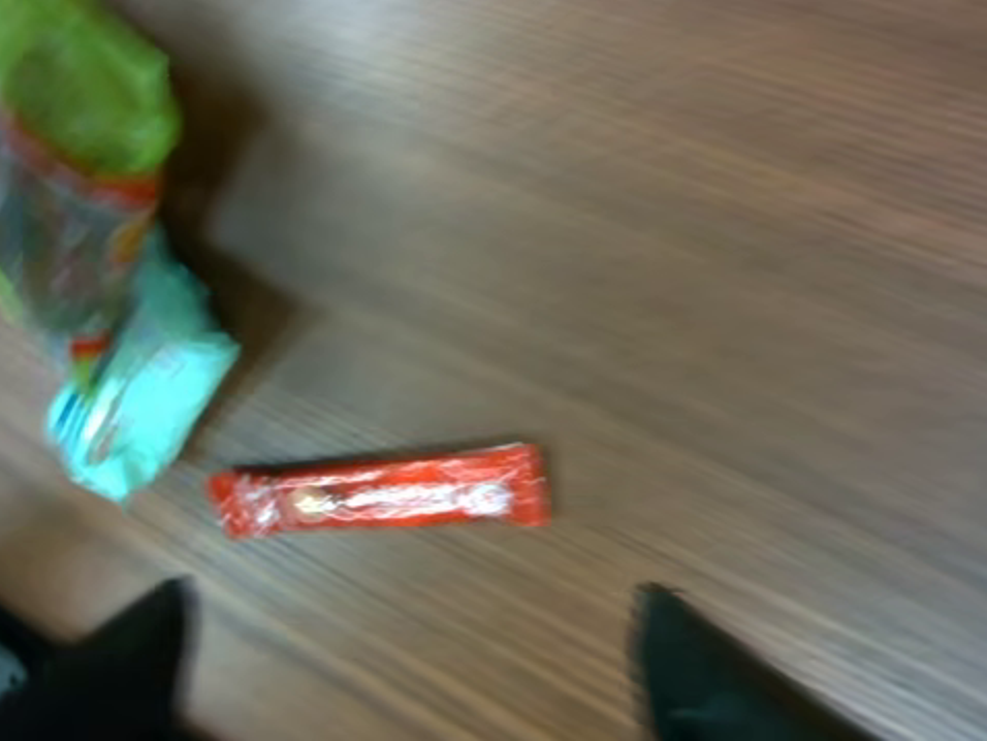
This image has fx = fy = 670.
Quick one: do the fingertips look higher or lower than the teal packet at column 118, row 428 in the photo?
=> lower
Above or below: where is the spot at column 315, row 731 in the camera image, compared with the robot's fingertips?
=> below
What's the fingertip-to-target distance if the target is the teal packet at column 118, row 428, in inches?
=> around 9.1 inches
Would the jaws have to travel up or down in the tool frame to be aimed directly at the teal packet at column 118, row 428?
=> down
